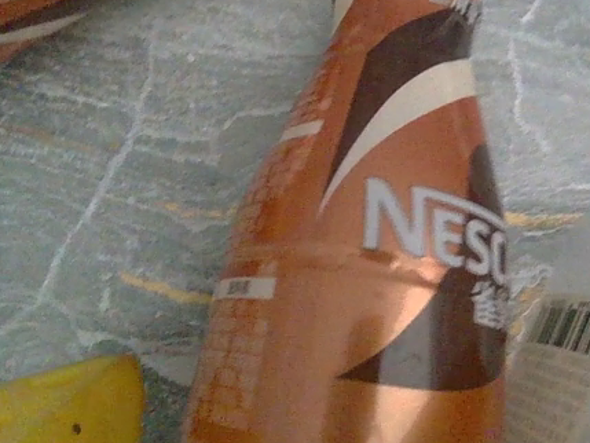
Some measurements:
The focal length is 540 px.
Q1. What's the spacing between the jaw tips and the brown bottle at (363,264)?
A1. around 2.5 centimeters

